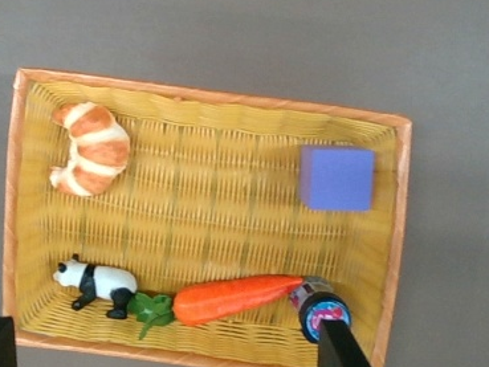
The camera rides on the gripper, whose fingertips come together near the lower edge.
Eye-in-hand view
(1) The basket at 204,206: nearer than 70 cm to the end effector's fingertips?
Solution: yes
(2) From the wrist camera, does the croissant at 98,153 show up left or right of the gripper?
Solution: left
(3) From the gripper's perspective, how far above or below its aim is the croissant at 98,153 (cm)? No need to be exact.
Solution: 3 cm up
(4) Measured only along the gripper's pointing direction, how far away from the fingertips is the croissant at 98,153 (cm)? No need to be exact.
Solution: 36 cm
